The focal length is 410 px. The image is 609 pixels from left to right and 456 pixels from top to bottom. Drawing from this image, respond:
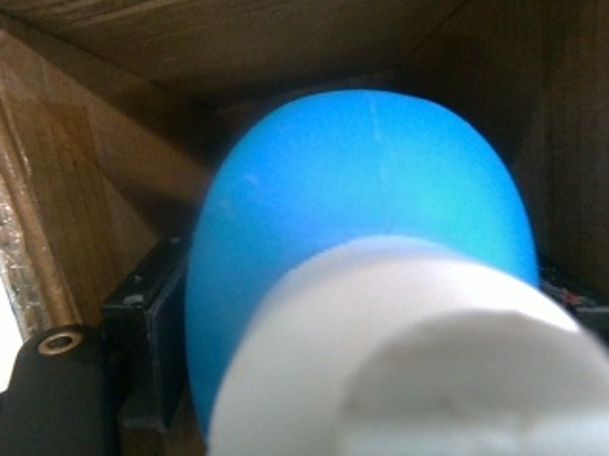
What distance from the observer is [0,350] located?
10.46 inches

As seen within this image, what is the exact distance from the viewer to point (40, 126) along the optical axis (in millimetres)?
73

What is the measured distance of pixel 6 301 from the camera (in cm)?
25.9

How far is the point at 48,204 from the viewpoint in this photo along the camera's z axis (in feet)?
0.24

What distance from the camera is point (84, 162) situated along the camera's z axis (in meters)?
0.09

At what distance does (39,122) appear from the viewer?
0.07 m

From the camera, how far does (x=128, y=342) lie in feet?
0.23

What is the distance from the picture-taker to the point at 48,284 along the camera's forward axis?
0.212 feet
